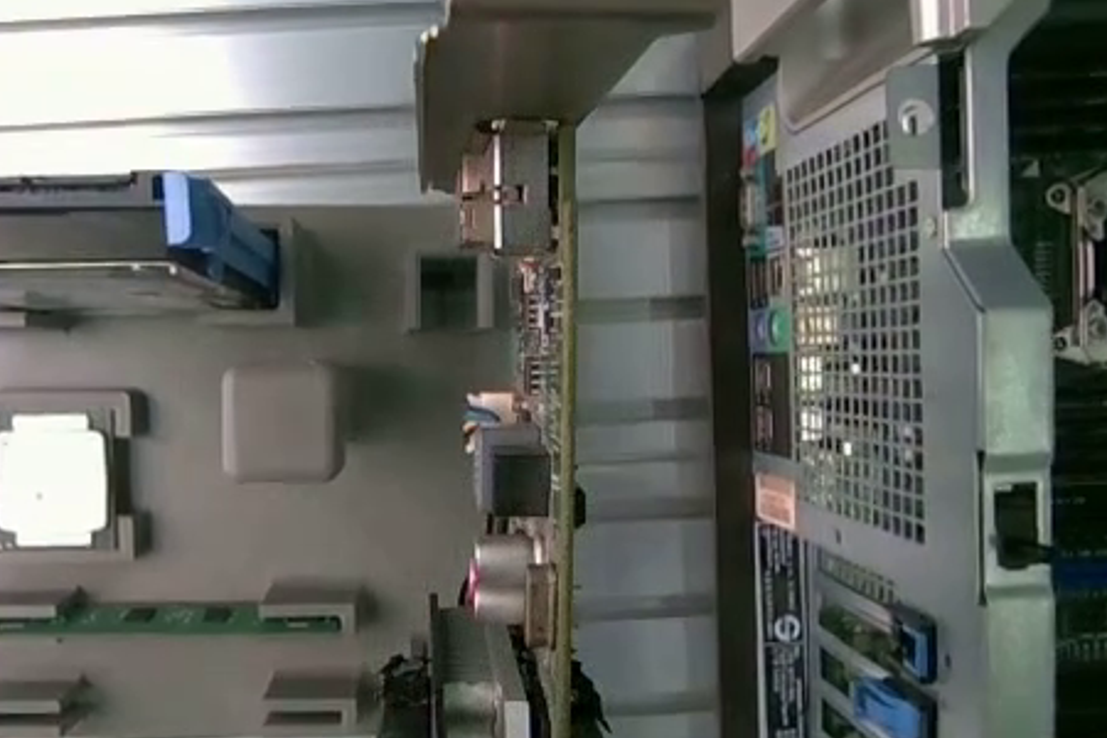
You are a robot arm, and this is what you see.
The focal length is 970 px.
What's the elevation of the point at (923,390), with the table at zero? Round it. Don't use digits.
Thirteen centimetres.
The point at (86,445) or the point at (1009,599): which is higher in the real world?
The point at (1009,599).
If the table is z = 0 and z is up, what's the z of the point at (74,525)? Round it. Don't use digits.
Two centimetres.
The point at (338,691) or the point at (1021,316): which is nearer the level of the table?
The point at (338,691).
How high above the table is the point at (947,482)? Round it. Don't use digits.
Fourteen centimetres.
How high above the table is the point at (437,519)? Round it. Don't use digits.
Zero centimetres.
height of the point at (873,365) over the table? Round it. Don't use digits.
Ten centimetres.
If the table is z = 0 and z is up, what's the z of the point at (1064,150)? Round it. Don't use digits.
Zero centimetres.
